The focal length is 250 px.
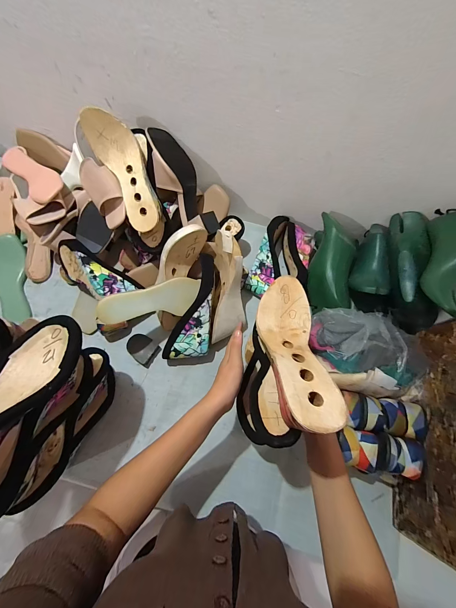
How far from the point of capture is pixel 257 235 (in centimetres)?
69.8

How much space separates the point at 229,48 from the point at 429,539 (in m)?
0.82

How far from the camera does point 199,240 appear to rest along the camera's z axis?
0.54m

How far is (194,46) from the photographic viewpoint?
0.40m

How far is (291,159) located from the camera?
21.10 inches

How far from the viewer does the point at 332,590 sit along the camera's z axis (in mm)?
307

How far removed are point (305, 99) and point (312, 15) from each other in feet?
0.32

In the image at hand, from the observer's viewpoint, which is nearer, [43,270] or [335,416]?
[335,416]

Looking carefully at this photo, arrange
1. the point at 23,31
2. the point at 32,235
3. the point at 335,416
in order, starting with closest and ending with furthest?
the point at 335,416 → the point at 23,31 → the point at 32,235

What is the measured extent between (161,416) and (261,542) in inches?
10.77

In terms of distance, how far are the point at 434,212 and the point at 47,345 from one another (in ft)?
2.48

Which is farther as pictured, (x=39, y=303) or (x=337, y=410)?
(x=39, y=303)

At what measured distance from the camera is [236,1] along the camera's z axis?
34.5cm

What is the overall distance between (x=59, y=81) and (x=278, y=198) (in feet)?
1.69

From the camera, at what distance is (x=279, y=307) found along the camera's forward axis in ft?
1.26

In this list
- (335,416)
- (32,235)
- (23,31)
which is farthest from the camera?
(32,235)

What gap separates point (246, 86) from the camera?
1.429 ft

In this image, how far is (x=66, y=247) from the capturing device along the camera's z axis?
1.763 feet

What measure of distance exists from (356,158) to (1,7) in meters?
0.68

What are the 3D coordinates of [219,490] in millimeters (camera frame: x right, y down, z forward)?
(-15, 348, 471)

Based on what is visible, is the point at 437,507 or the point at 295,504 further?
the point at 295,504

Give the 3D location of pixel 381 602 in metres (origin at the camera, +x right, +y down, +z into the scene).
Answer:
(0.165, 0.321, 0.272)

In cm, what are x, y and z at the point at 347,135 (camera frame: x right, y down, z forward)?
(22.4, -31.3, 47.2)
